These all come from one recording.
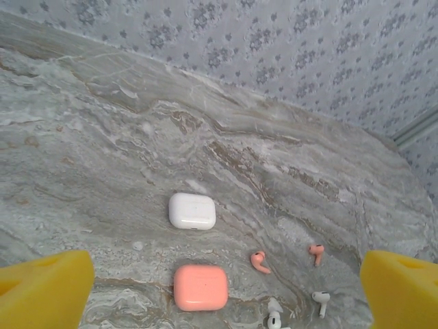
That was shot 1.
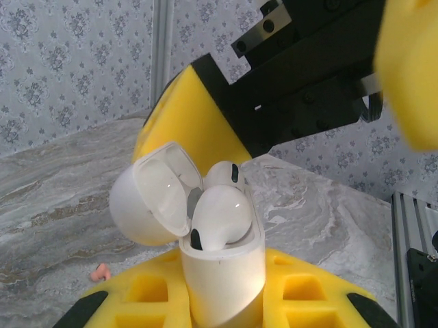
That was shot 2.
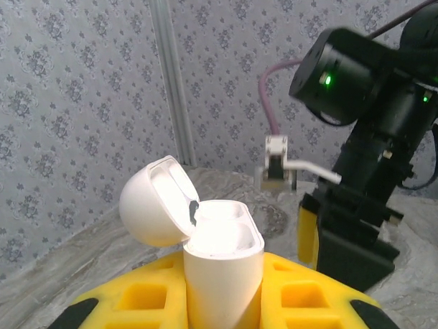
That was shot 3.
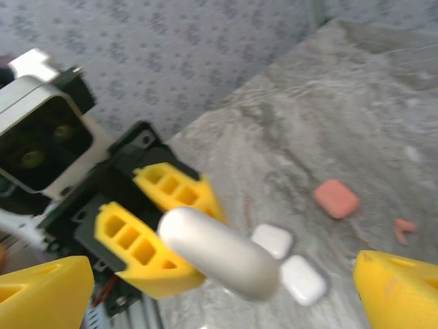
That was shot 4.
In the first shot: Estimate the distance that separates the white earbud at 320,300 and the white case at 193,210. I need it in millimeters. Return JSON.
{"value_mm": 208}
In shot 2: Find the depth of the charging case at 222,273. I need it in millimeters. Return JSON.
{"value_mm": 58}
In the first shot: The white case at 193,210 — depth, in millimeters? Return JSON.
{"value_mm": 324}
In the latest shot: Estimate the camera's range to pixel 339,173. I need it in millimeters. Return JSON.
{"value_mm": 428}
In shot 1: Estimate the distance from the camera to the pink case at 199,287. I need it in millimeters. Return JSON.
{"value_mm": 277}
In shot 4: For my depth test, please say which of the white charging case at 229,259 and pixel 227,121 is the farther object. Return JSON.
{"value": "pixel 227,121"}
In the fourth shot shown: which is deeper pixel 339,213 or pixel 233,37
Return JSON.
{"value": "pixel 233,37"}
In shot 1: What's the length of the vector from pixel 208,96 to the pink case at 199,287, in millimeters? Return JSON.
{"value_mm": 336}
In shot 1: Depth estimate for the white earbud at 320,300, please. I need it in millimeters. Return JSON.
{"value_mm": 351}
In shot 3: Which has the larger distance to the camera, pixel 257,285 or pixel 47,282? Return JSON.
{"value": "pixel 47,282"}
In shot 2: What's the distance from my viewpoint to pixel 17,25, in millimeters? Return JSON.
{"value_mm": 477}
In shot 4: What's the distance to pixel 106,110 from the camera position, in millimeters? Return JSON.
{"value_mm": 667}
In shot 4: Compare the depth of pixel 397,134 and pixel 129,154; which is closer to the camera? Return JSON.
{"value": "pixel 129,154"}
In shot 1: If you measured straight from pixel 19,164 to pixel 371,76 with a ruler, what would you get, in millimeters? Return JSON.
{"value_mm": 697}
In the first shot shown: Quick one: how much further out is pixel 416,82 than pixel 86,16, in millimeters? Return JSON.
{"value_mm": 238}
